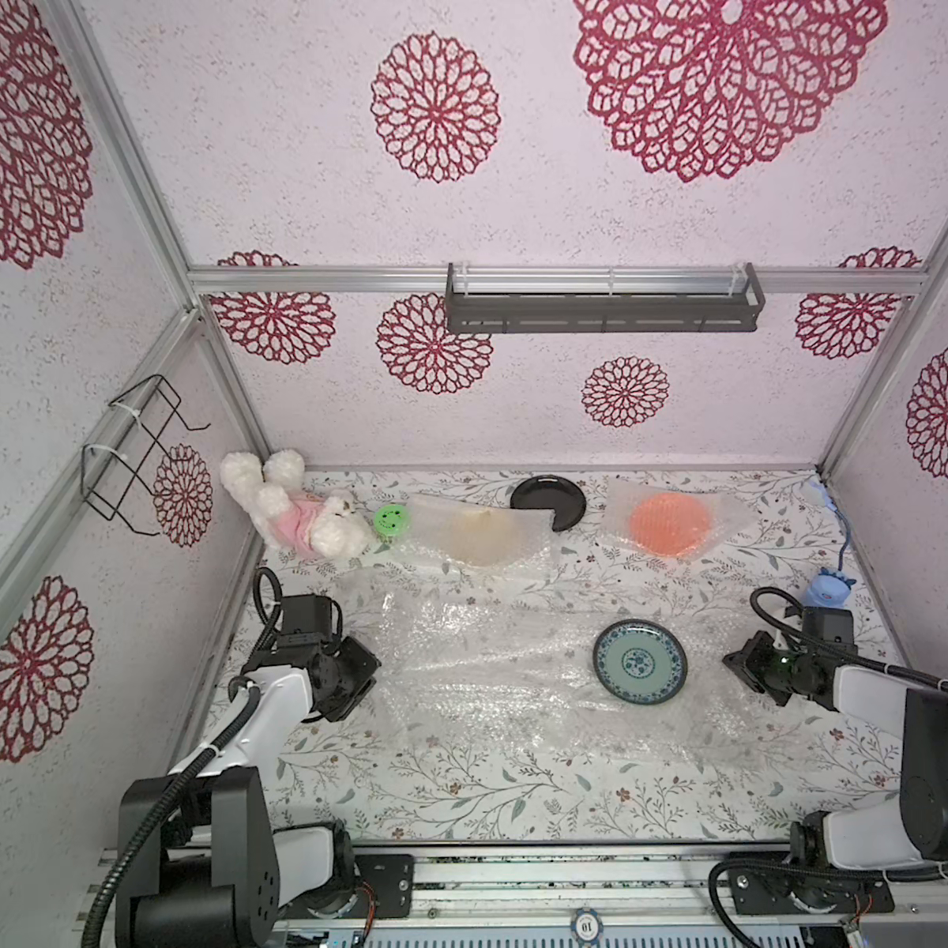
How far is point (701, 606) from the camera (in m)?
1.030
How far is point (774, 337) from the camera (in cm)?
104.9
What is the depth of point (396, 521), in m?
1.083
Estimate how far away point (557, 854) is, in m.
0.786
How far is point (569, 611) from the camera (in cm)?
101.7
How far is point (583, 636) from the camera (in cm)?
97.2
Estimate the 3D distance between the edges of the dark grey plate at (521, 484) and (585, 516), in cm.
14.1
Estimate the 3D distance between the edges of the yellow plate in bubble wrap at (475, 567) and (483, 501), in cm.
15.7
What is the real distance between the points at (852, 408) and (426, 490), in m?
0.857
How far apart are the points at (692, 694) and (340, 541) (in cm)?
62.7
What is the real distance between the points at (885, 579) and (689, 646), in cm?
44.9
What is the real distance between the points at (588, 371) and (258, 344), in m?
0.598
